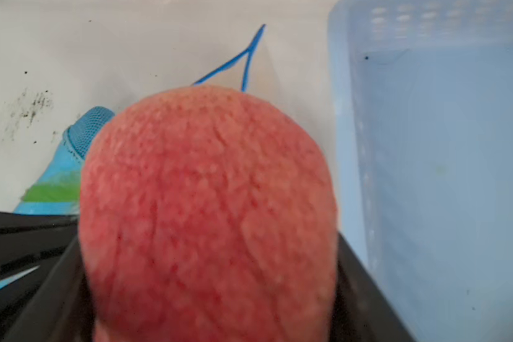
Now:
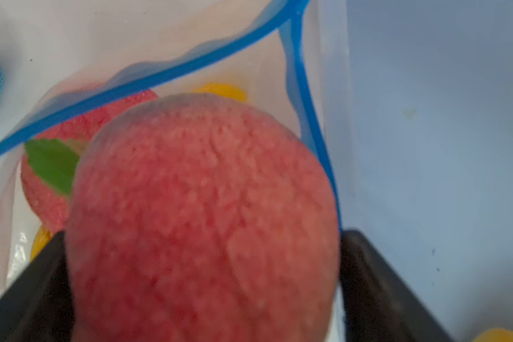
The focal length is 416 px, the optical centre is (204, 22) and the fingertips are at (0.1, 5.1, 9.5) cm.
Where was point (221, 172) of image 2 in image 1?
[229, 158]
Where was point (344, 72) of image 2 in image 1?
[349, 126]
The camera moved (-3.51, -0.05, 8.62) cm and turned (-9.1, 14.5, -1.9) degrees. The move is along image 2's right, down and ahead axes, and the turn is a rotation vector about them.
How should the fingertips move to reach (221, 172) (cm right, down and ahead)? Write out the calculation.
Same point in image 1: (229, 158)
Lens distortion: small
Corrected for the turn = (229, 158) rotated by (9.1, -14.5, 1.9) degrees = (120, 88)
Shift in x = 120 - 221 = -101 px
Pixels from centre = 120 - 204 = -84 px
Depth = (focal length * move right - pixels from centre * move ahead) / shift = (416 * (-3.51) - (-84) * 8.62) / (-101) = (-1460.16 - (-724.08)) / (-101) = -736.08 / (-101) = 7.3 cm
Right of the camera = (x - centre x) * depth / focal length = (221 - 204) * 7.3 / 416 = 0.3 cm
Down from the camera = (y - centre y) * depth / focal length = (172 - 22) * 7.3 / 416 = 2.6 cm
Offset = (right, down, depth) - fingertips = (0.3, 2.6, 7.3) - (0.1, 5.1, 9.5) = (0.2, -2.5, -2.2) cm
If I closed now, would that point be between the fingertips? no
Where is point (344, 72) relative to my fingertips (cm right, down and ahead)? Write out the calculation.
Same point in image 1: (349, 126)
Lens distortion: small
Corrected for the turn = (349, 126) rotated by (9.1, -14.5, 1.9) degrees = (234, 57)
Shift in x = 234 - 344 = -110 px
Pixels from centre = 234 - 204 = 30 px
Depth = (focal length * move right - pixels from centre * move ahead) / shift = (416 * (-3.51) - 30 * 8.62) / (-110) = (-1460.16 - 258.6) / (-110) = -1718.76 / (-110) = 15.6 cm
Right of the camera = (x - centre x) * depth / focal length = (344 - 204) * 15.6 / 416 = 5.2 cm
Down from the camera = (y - centre y) * depth / focal length = (72 - 22) * 15.6 / 416 = 1.9 cm
Offset = (right, down, depth) - fingertips = (5.2, 1.9, 15.6) - (0.1, 5.1, 9.5) = (5.1, -3.2, 6.1) cm
If I closed now, would that point be between the fingertips? no
